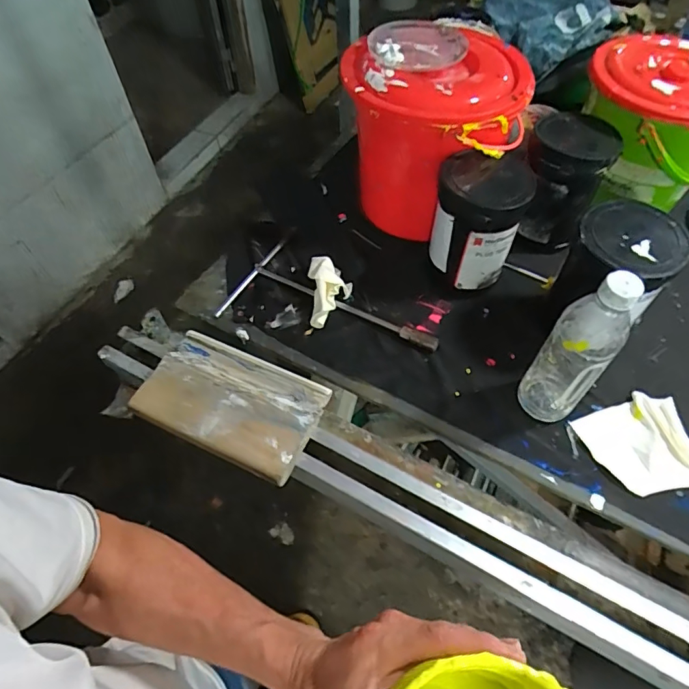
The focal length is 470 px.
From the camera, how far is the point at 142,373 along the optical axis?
1.825 feet

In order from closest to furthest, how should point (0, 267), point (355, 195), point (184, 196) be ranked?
1. point (355, 195)
2. point (0, 267)
3. point (184, 196)

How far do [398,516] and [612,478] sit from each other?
0.24m

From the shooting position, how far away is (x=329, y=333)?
2.020 ft

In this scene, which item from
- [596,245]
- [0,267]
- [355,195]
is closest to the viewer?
[596,245]

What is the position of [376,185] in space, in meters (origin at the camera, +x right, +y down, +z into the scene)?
(0.044, -0.222, 0.662)

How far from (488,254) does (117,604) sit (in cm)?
50.2

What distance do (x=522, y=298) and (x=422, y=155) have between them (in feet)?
0.76

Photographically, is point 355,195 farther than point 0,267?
No

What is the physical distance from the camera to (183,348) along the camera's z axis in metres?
0.56

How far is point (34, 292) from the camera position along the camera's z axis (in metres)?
1.57

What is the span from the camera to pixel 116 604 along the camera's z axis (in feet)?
1.12

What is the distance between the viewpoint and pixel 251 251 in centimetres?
70.3

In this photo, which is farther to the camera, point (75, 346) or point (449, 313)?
point (75, 346)

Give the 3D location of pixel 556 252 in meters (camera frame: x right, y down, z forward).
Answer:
(0.292, -0.127, 0.651)

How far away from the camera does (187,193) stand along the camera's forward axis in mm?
2015

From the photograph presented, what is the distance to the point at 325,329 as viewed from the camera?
0.62m

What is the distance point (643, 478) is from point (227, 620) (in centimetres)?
43.2

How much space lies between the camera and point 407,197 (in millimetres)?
640

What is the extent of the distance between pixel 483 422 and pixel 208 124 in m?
2.18

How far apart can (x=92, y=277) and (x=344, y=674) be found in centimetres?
175.5

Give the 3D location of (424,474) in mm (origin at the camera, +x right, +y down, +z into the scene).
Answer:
(87, 140, 510)

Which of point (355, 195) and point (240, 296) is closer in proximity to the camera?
point (240, 296)
